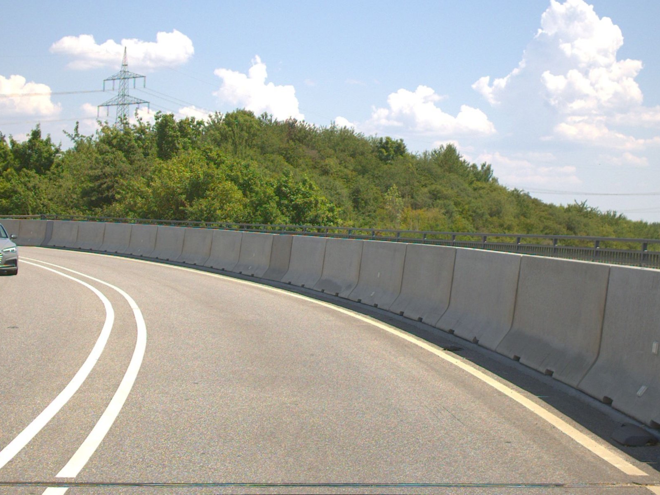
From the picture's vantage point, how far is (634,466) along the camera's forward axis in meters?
9.33

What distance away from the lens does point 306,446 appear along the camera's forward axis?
1003 centimetres

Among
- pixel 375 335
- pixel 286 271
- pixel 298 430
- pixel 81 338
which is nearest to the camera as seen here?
pixel 298 430

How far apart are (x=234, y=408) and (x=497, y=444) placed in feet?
8.72

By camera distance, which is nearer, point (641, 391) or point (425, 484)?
point (425, 484)

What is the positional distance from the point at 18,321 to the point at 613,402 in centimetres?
1153

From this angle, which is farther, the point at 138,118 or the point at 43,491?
the point at 138,118

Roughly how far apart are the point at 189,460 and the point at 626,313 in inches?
180

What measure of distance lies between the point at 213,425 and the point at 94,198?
2632 inches

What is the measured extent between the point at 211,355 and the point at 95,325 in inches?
181

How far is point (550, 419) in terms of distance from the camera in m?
11.6

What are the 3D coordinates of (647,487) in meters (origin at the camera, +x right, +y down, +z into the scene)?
(1.92, 1.45, 8.59)

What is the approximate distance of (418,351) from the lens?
17354 millimetres

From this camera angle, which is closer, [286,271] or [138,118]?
[286,271]

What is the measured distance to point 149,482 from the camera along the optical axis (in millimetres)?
8506

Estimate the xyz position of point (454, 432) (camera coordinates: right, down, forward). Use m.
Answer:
(0.95, 1.40, 10.77)

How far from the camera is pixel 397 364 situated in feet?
51.9

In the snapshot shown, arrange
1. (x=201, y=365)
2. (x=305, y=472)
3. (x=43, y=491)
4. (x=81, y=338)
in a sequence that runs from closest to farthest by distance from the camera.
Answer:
(x=43, y=491), (x=305, y=472), (x=201, y=365), (x=81, y=338)

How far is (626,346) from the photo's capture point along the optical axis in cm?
1216

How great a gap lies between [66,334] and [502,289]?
5.80 metres

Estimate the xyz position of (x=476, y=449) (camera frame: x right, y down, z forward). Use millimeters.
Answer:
(1033, 1412, 9970)

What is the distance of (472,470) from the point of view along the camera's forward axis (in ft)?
29.9

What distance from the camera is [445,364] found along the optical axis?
15.7 meters
